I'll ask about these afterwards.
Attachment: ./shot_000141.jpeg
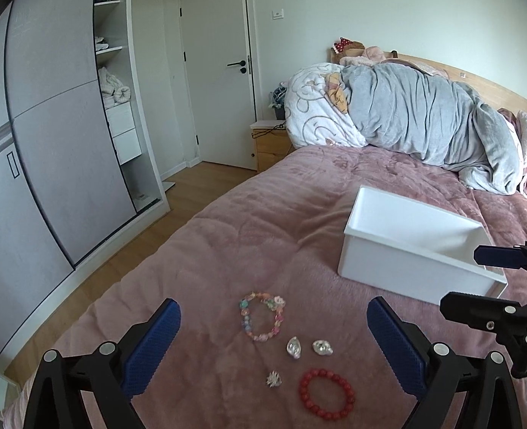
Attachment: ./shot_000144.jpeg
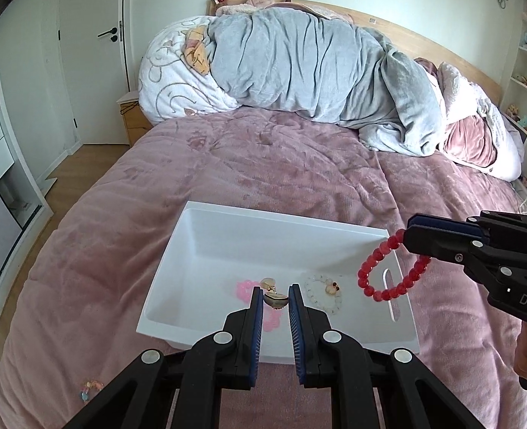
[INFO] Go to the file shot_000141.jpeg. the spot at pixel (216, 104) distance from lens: 1.99 metres
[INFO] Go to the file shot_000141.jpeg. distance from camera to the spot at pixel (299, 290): 0.34 metres
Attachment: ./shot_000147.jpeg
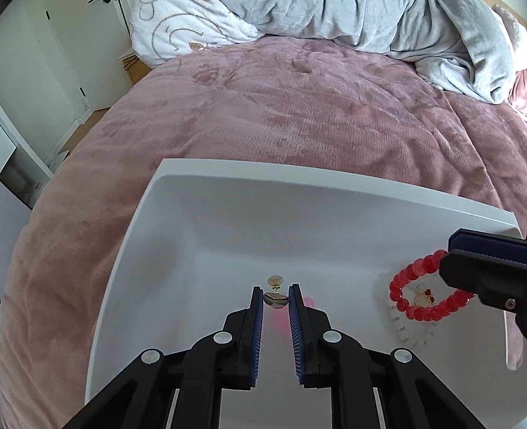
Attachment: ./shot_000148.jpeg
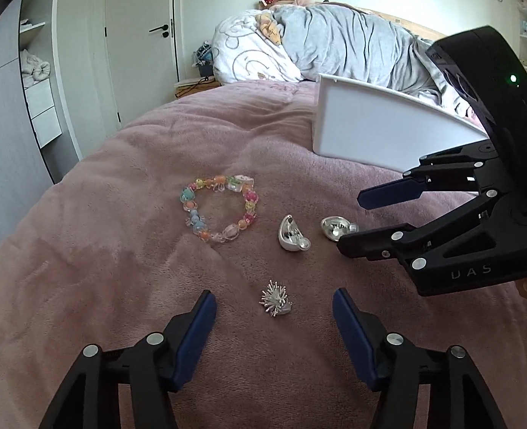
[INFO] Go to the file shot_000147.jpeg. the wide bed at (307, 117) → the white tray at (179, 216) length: 0.24 metres
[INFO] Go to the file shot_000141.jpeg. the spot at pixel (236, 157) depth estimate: 2.21 metres
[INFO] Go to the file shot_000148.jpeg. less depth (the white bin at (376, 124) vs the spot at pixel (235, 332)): the spot at pixel (235, 332)
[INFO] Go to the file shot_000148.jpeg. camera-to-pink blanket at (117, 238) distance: 0.15 metres
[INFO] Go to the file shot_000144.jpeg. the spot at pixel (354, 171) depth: 0.57 metres
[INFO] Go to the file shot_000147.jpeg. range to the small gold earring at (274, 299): 0.12 metres
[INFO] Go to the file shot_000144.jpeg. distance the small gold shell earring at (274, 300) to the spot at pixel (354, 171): 0.53 metres
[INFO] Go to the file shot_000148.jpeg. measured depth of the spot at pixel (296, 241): 0.16 metres
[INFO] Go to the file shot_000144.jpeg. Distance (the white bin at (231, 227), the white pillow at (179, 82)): 0.57 metres
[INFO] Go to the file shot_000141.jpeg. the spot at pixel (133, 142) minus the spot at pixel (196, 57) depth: -0.43 metres
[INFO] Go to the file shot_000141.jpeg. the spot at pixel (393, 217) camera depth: 0.42 metres
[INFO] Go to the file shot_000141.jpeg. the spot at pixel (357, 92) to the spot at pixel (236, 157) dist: 1.55 metres
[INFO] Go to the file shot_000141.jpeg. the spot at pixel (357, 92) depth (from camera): 0.78 metres
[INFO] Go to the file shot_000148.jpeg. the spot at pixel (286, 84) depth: 0.73 metres
